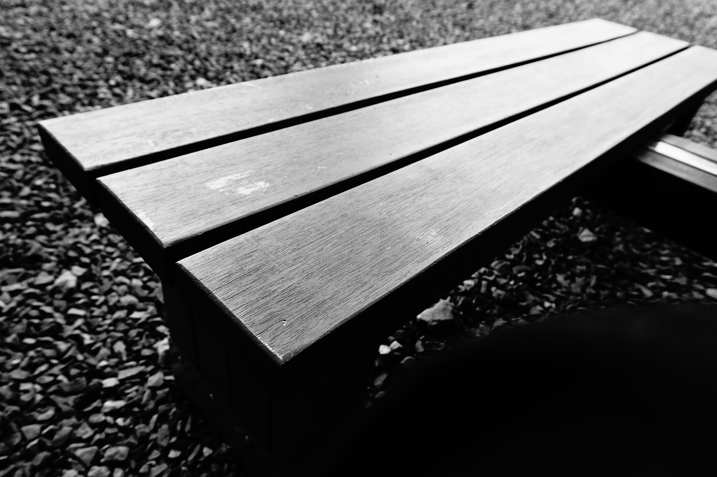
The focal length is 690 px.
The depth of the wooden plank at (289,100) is 1.25 meters.
